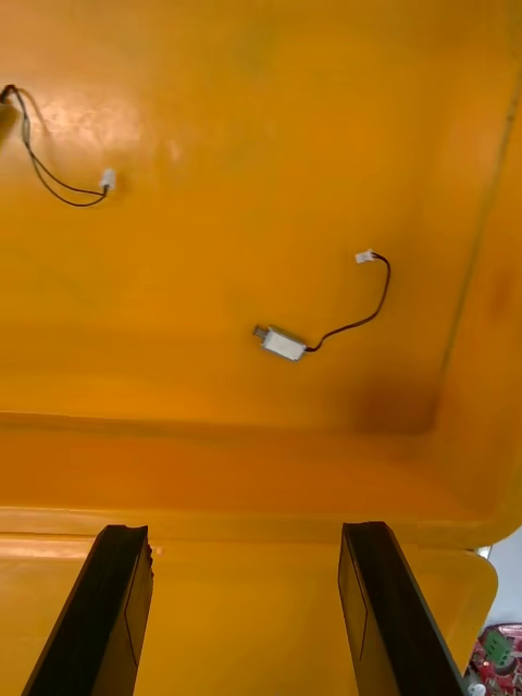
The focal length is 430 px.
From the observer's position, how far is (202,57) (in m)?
0.183

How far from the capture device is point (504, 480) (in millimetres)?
191

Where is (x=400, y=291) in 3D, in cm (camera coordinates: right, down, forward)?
(7.9, -2.4, 22.4)

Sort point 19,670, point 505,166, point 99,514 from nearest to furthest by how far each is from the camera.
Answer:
point 99,514 → point 505,166 → point 19,670

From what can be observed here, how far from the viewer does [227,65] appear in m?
0.185

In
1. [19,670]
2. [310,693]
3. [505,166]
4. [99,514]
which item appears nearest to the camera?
[99,514]

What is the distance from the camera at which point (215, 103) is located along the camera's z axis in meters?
0.189

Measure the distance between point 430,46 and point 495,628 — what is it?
1.240 feet

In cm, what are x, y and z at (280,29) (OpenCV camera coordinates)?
(1.3, -13.2, 18.1)

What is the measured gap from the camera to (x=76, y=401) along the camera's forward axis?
0.766 feet

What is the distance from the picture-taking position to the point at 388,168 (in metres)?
0.203

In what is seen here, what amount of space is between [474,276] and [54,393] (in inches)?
9.11

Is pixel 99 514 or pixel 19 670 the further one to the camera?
pixel 19 670

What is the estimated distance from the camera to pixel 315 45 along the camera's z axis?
18.4 cm

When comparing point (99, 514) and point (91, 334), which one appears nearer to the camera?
point (99, 514)

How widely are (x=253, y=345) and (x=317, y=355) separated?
0.035 metres

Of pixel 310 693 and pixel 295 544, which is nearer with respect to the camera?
pixel 295 544

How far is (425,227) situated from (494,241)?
33mm

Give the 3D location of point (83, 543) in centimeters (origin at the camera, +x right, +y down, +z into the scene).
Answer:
(-7.4, 9.1, 18.7)

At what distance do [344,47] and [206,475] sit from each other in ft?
0.675

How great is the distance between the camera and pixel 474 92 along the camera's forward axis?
194mm

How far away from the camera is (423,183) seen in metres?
0.206

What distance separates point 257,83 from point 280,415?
0.168 meters
